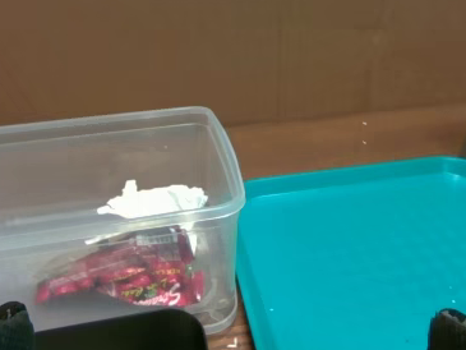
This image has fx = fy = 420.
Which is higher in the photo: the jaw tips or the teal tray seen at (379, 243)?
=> the teal tray seen at (379, 243)
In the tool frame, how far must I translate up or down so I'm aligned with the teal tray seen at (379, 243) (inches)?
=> 5.8 down
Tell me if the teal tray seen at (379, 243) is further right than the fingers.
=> yep
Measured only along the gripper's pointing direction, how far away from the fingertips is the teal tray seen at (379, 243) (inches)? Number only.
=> 9.5
